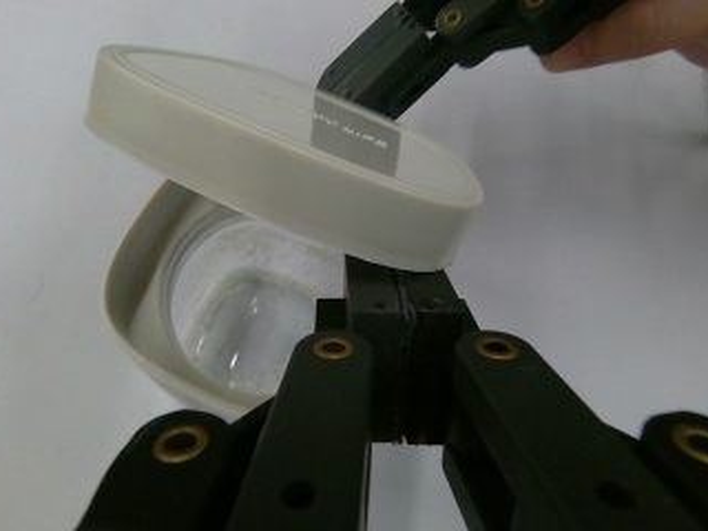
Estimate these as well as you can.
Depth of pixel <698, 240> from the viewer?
287 millimetres
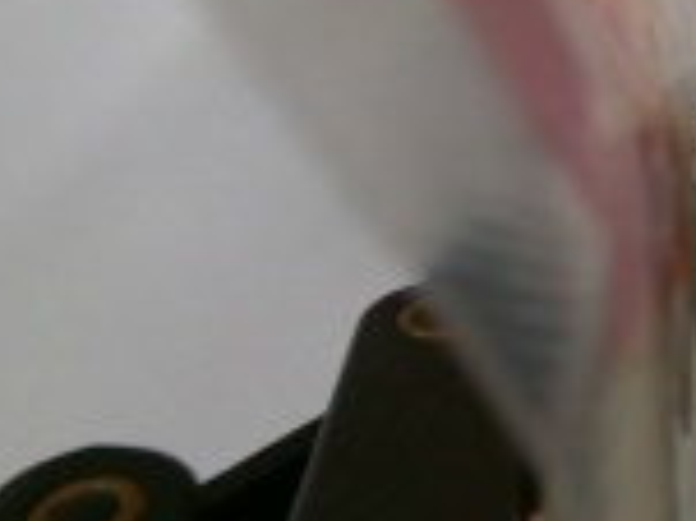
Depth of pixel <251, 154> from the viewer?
267 millimetres
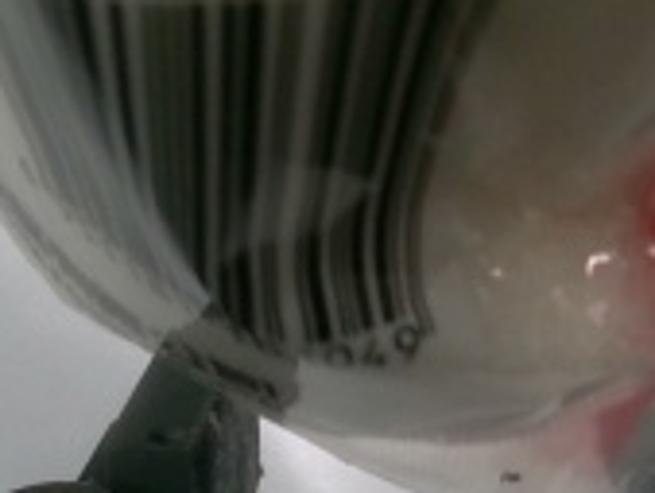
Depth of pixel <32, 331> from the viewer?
180 millimetres
